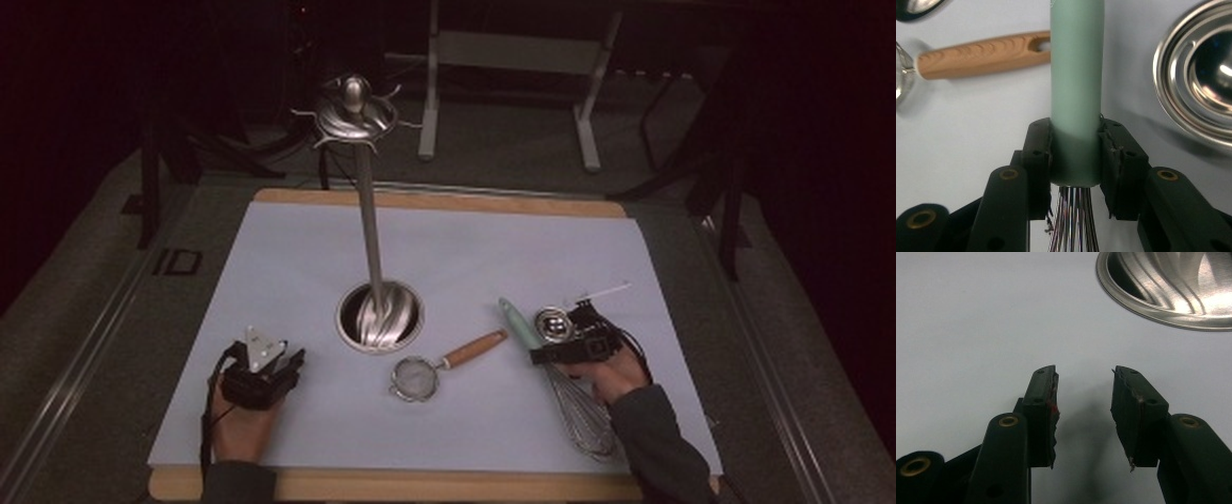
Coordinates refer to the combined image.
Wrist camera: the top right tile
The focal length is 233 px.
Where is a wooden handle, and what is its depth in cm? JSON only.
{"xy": [981, 55], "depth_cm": 15.6}
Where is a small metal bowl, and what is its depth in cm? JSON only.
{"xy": [1219, 80], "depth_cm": 10.4}
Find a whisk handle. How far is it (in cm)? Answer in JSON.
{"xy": [1077, 80], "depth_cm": 8.8}
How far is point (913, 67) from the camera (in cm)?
19.3
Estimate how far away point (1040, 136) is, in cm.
9.0
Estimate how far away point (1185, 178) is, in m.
0.070
